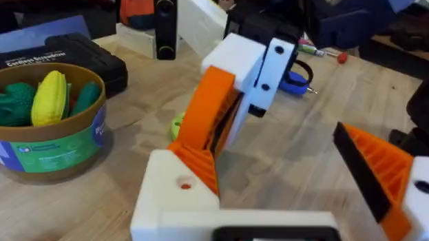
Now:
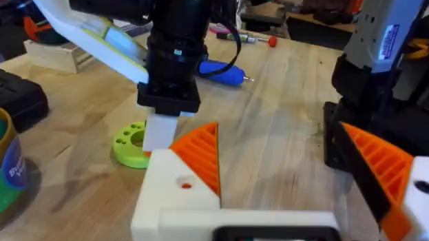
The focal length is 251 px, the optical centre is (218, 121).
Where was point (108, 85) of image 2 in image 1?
[178, 73]
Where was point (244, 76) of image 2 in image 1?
[308, 87]
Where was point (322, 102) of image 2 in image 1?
[388, 130]
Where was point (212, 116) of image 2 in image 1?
[269, 119]
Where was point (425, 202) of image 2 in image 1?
on the gripper
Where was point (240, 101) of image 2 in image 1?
[300, 111]
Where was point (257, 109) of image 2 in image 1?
[316, 122]
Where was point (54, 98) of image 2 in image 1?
[132, 77]
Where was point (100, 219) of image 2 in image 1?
hidden
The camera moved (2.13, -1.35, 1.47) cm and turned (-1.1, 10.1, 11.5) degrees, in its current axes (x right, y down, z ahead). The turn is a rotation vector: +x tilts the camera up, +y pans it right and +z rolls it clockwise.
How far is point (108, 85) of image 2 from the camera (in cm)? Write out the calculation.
Match in image 1: (178, 73)
Lens distortion: small
With the camera's turn undone = (178, 73) rotated by (1.1, -10.1, -11.5) degrees = (121, 80)
Parallax in x = 121 − 108 = 13 px
Pixels from centre = 121 − 218 = -97 px
Depth = (focal length × move right − pixels from centre × move ahead) / parallax = (251 × 2.13 − (-97) × 1.47) / 13 = (534.63 − (-142.59)) / 13 = 677.22 / 13 = 52.1 cm
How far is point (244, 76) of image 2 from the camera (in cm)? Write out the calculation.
Match in image 1: (308, 87)
Lens distortion: small
With the camera's turn undone = (308, 87) rotated by (1.1, -10.1, -11.5) degrees = (253, 71)
Parallax in x = 253 − 244 = 9 px, too small to triangulate
Estimated depth ≈ 58.3 cm
